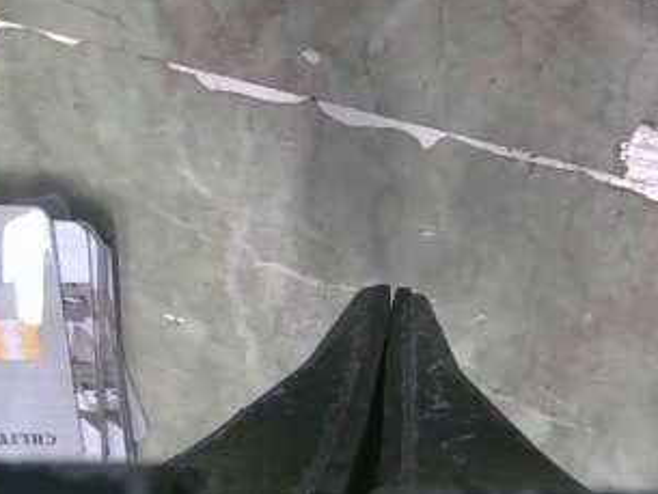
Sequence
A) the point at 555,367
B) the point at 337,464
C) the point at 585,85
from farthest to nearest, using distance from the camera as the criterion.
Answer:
the point at 555,367
the point at 585,85
the point at 337,464

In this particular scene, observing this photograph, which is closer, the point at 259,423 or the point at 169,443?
the point at 259,423

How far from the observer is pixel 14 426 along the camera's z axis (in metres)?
0.19

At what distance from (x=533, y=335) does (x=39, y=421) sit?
9.7 centimetres

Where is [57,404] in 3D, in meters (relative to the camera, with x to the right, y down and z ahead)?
(-0.051, 0.030, 0.187)

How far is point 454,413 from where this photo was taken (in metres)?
0.09

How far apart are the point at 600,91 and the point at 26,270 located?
0.358 feet

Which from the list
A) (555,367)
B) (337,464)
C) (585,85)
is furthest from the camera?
(555,367)

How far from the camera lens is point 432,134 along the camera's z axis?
0.17m

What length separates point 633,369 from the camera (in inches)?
7.11

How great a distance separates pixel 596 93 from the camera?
162 millimetres

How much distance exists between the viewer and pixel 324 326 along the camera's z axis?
18.5 cm

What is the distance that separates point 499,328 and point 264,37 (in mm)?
71

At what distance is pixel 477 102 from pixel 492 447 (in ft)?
0.31

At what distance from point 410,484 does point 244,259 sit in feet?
0.36

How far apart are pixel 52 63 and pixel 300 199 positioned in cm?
5.1

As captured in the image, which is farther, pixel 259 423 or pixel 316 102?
pixel 316 102

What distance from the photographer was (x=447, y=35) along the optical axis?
162 mm

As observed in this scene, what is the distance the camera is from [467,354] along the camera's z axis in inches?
7.24

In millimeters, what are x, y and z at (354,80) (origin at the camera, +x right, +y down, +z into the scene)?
(5, -30, 167)

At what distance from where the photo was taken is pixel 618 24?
15.7cm

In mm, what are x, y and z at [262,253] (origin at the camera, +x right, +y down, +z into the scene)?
(-12, 1, 181)
